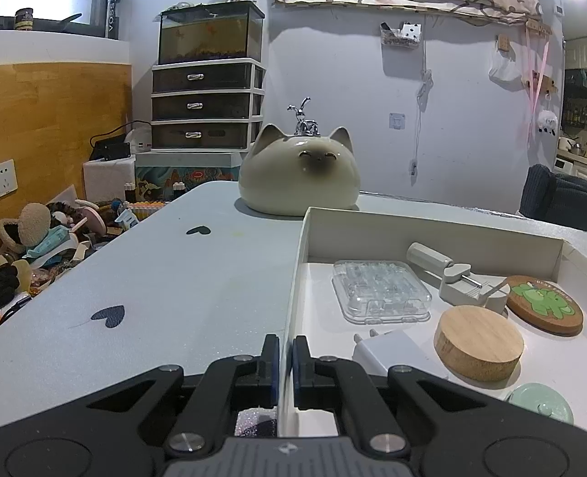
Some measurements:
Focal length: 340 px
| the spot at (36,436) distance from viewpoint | 4.7 centimeters |
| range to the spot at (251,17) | 88.6 centimeters |
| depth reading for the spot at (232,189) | 57.4 centimeters |
